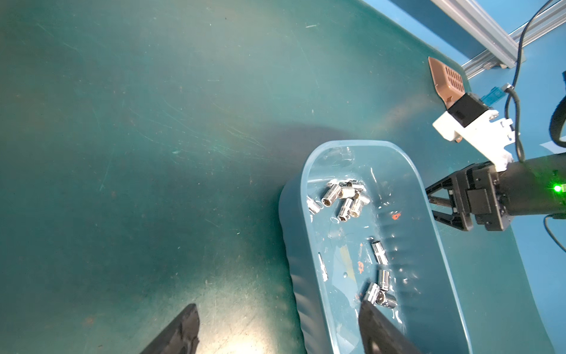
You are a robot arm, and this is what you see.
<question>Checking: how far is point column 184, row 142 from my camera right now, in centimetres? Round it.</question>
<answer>Maybe 17 cm.</answer>
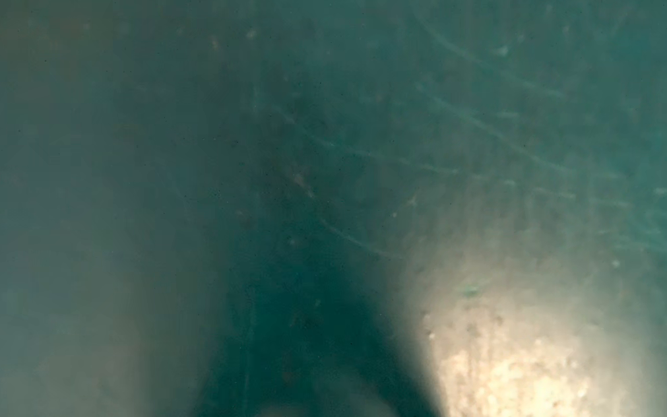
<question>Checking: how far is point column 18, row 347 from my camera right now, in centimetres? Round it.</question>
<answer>Maybe 8 cm.</answer>
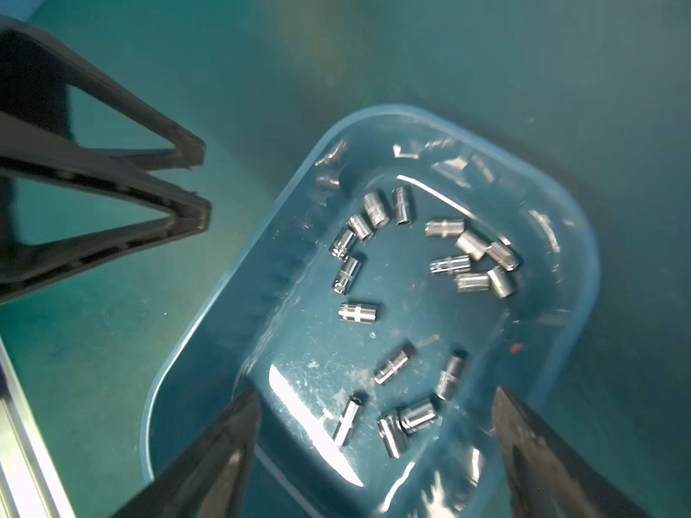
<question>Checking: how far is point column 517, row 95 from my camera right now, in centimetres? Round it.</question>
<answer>Maybe 22 cm.</answer>
